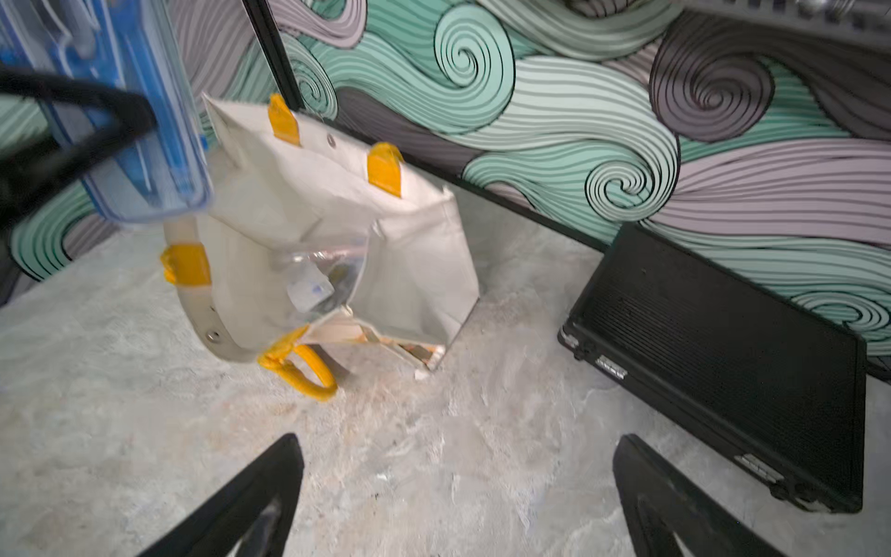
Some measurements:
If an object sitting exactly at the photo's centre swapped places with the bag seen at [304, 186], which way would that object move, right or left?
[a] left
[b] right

a

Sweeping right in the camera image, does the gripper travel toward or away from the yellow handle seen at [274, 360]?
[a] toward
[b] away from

b

